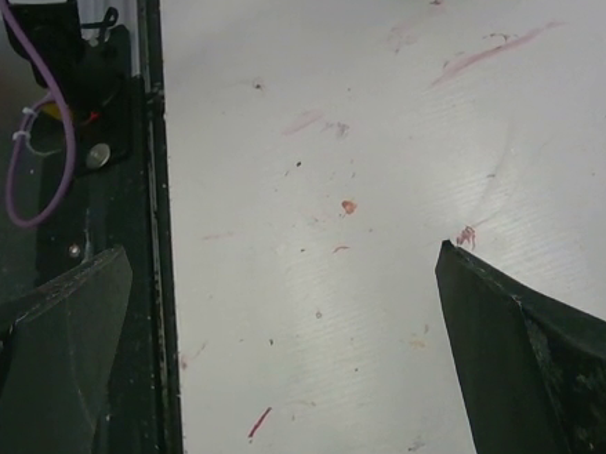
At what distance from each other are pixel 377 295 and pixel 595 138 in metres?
0.19

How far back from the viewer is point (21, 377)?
9.4 cm

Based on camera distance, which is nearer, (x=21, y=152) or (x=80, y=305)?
(x=80, y=305)

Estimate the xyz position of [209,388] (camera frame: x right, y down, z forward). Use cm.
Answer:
(-6.8, 11.7, 40.3)

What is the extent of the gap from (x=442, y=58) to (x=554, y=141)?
120 mm

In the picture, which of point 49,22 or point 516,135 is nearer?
point 516,135

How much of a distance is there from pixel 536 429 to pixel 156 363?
37.9 centimetres

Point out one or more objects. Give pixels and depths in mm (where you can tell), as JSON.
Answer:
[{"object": "purple cable", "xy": [32, 152]}, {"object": "black rail", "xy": [122, 200], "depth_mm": 513}]

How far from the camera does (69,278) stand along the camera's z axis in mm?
120

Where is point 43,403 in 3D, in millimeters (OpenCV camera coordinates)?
(-48, 33, 102)

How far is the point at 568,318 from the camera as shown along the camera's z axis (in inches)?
3.69

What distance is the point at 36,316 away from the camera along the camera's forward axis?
0.10m

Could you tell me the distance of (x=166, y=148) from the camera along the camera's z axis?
0.52 m

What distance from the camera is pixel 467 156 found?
1.311 feet

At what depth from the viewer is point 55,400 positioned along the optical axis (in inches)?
4.22

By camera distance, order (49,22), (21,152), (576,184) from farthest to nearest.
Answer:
(21,152) → (49,22) → (576,184)

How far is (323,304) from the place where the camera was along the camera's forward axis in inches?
15.60

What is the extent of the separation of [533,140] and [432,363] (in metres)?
0.17
